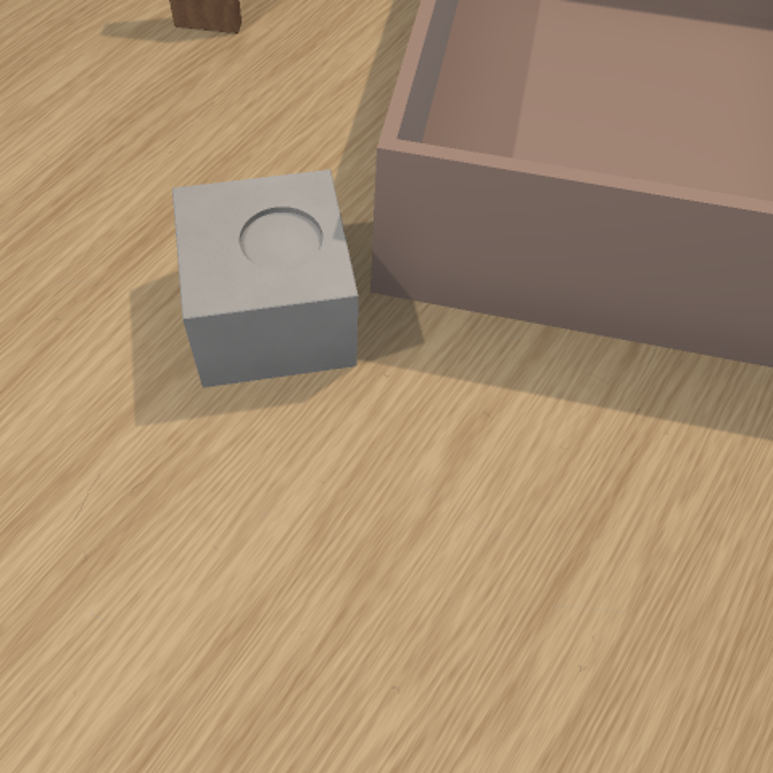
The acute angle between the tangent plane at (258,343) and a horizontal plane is 90 deg.
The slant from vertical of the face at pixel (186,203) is 90 deg.
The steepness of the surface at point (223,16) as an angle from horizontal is 90 deg.
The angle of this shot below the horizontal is 59 deg.
